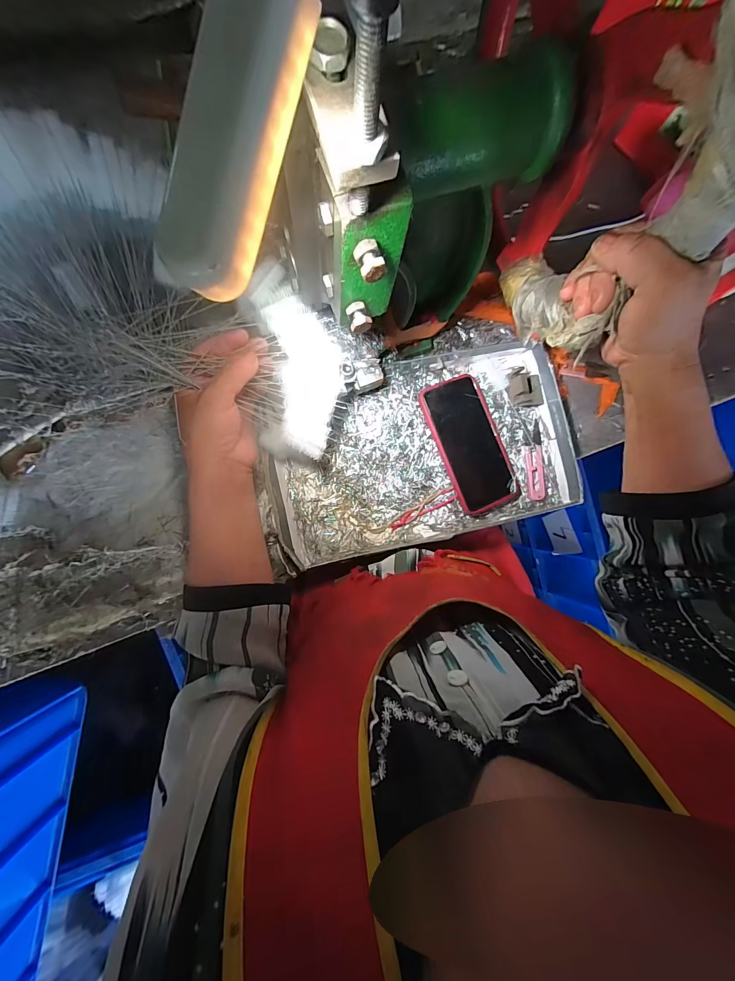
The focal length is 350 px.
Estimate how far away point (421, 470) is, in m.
0.412
